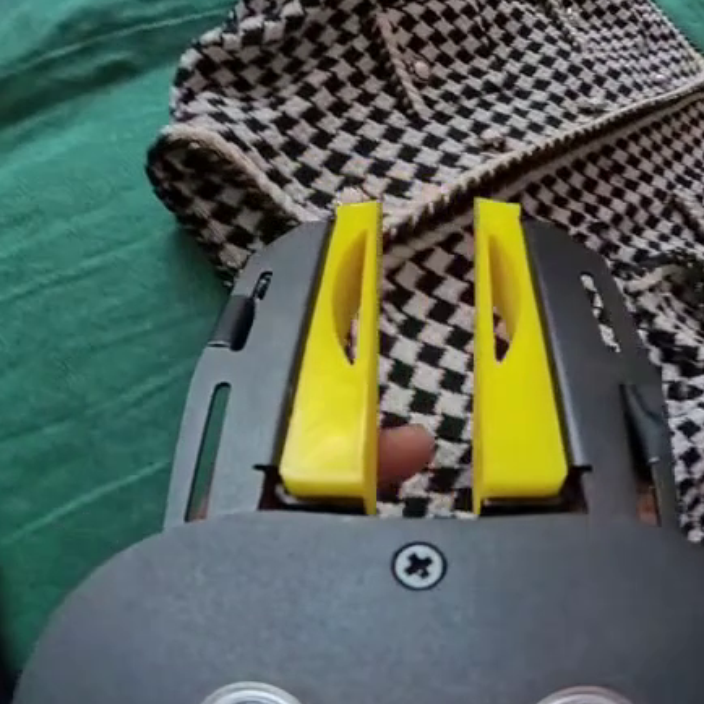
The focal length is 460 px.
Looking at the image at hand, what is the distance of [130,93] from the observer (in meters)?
0.34

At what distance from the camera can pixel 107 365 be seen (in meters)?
0.30

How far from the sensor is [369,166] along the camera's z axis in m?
0.32

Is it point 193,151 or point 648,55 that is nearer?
point 193,151

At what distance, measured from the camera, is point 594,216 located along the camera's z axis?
353 mm

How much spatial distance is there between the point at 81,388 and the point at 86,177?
16.2 centimetres

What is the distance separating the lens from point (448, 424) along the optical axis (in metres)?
0.29

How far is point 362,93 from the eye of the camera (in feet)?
1.12

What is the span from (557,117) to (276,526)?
0.42 meters

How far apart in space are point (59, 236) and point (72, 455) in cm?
15.8

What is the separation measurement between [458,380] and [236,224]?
18.7 cm

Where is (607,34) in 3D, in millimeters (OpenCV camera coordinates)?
(306, -369, 397)

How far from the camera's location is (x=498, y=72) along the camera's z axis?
36.6 cm

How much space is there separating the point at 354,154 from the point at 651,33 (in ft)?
1.55

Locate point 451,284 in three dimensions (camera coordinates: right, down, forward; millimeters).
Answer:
(71, -47, 320)

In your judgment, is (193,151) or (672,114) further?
(672,114)

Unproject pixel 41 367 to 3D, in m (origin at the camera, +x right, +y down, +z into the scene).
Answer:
(-0.223, 0.025, 0.299)

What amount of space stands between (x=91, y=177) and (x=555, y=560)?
1.274ft

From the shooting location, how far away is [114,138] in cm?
33.0

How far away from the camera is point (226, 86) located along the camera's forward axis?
33.0 cm
